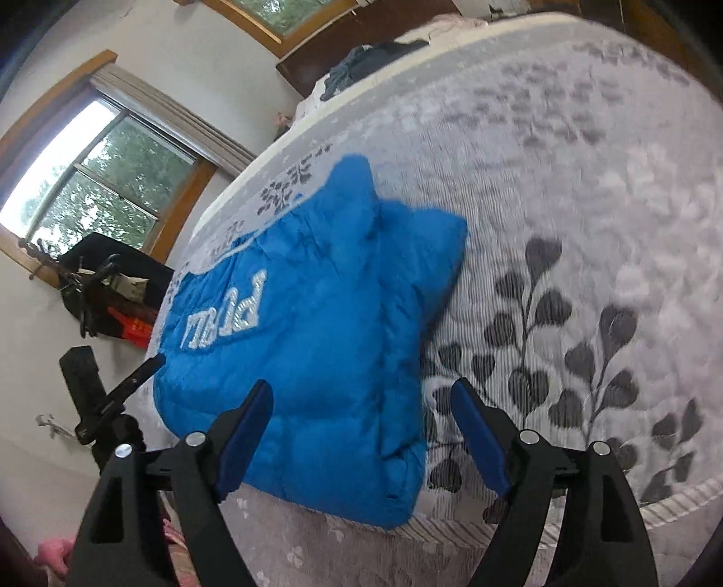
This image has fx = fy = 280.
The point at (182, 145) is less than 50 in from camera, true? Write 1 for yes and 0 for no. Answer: 0
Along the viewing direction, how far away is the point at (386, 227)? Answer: approximately 7.2 in
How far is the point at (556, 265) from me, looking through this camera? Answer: approximately 5.2 in
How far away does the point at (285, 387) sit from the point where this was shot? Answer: approximately 6.3 in
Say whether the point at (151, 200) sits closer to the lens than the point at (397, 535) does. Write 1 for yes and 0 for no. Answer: 0
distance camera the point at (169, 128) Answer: approximately 56.6 in
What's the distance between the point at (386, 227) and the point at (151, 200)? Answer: approximately 87.8 in
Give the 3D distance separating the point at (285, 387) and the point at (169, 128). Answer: approximately 96.2 in
